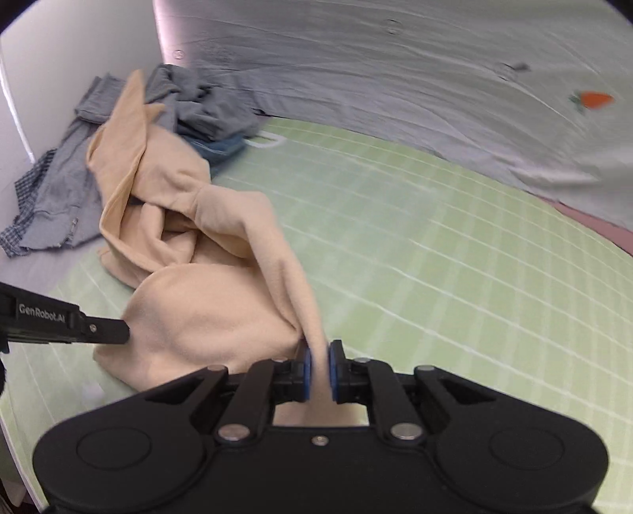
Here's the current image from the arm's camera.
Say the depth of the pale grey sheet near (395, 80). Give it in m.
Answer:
It's about 0.419 meters away.
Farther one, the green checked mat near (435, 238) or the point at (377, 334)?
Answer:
The green checked mat near (435, 238), I'd say.
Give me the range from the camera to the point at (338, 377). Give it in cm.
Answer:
Around 9.3 centimeters.
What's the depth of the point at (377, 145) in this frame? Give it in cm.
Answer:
Approximately 45.9 centimeters.
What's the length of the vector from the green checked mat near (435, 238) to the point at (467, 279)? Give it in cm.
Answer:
Just about 6.4 centimeters.
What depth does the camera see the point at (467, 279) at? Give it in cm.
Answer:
Somewhere near 28.4 centimeters.
